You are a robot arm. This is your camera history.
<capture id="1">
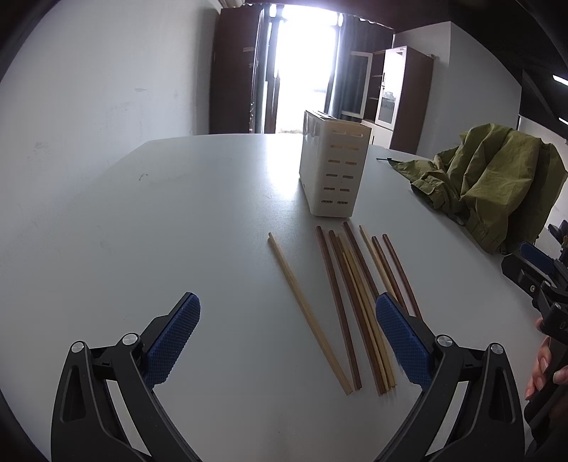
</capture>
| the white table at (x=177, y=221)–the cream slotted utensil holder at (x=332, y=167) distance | 263 mm |
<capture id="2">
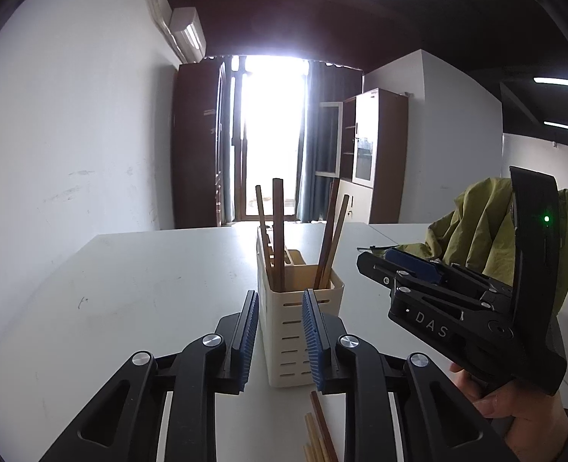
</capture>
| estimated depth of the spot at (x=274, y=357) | 244 mm |
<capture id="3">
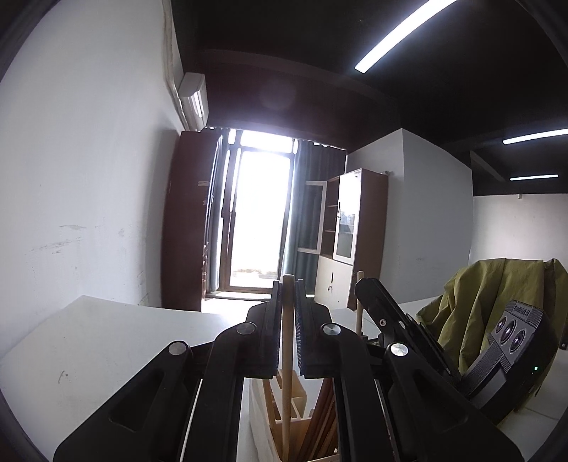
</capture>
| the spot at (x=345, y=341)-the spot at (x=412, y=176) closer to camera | the spot at (x=345, y=341) |
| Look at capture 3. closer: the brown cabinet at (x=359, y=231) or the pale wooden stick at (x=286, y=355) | the pale wooden stick |
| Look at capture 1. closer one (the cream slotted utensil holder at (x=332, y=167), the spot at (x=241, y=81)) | the cream slotted utensil holder at (x=332, y=167) |
